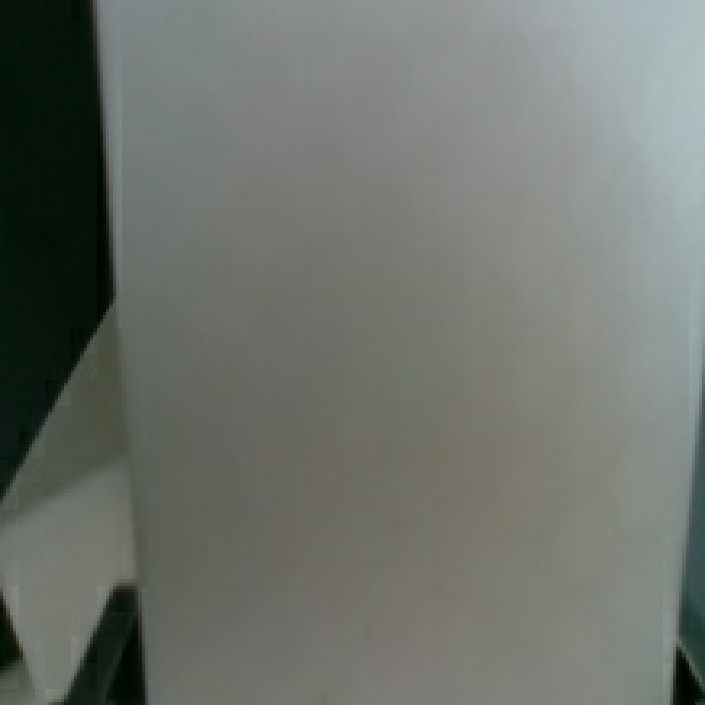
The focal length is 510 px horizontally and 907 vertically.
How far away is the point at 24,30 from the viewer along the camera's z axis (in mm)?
187

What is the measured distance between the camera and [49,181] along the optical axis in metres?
0.197

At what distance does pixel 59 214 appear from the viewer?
200 mm

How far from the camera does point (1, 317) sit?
204 millimetres

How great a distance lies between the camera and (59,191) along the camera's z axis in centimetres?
19.9

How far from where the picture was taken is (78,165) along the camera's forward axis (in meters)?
0.198

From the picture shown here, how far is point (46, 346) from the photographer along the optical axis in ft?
0.684

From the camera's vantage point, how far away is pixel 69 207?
0.200 meters

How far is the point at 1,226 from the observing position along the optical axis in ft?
0.648
